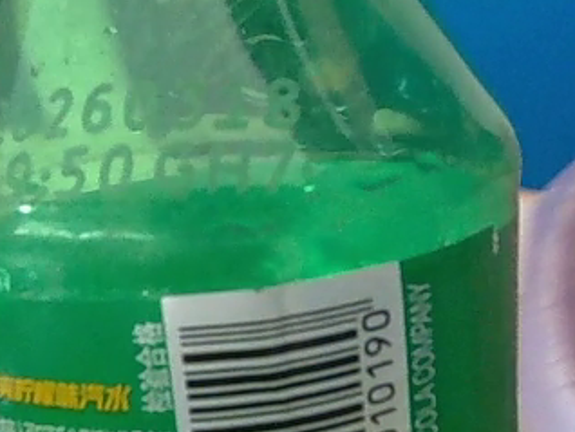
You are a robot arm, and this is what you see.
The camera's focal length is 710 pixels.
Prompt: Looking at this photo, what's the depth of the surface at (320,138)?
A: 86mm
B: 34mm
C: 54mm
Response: C

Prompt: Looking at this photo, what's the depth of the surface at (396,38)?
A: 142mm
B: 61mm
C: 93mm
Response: B

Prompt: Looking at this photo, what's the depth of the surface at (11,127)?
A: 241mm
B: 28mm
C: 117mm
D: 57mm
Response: D

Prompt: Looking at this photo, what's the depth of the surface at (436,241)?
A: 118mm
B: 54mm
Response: B

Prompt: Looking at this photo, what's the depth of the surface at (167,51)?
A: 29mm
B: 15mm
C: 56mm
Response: C

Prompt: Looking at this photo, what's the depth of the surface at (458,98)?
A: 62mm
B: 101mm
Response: A

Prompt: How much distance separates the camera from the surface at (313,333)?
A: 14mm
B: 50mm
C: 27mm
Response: B

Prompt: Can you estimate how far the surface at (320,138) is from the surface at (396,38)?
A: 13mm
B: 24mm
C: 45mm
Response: A

